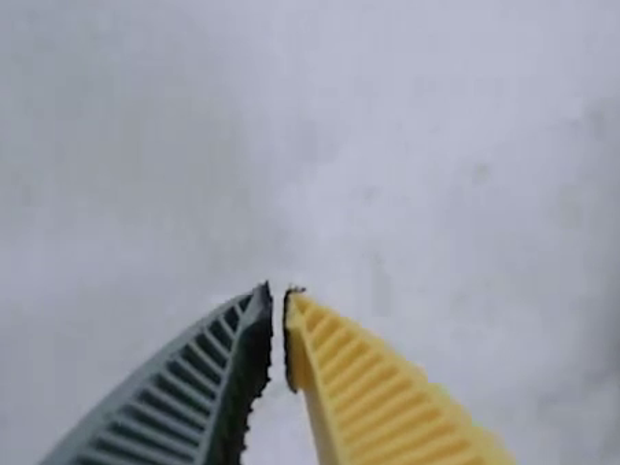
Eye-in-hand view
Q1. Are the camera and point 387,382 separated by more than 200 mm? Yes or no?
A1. No.

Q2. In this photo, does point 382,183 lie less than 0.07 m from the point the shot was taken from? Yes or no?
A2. No.

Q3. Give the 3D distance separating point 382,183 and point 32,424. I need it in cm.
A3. I'd say 10.7 cm.

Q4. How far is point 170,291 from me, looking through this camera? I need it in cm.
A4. 15.9 cm, roughly.

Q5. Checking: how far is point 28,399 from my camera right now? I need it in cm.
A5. Depth: 15.7 cm.

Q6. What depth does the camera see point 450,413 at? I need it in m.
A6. 0.098 m from the camera.

